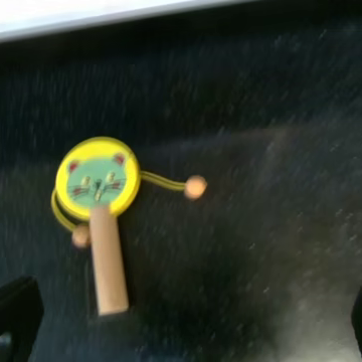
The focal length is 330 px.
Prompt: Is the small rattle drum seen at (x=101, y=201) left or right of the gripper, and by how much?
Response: 6.5 cm left

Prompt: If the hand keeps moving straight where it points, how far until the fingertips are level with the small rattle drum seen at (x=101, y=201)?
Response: 8.8 cm

